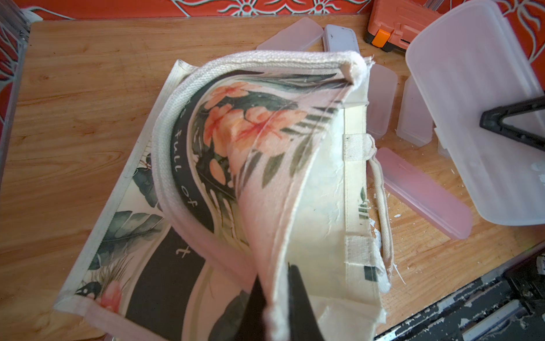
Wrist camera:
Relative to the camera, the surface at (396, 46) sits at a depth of 542 millimetres.
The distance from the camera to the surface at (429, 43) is 209 millimetres.
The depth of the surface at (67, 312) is 254 millimetres.
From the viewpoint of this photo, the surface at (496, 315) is 336 millimetres away.
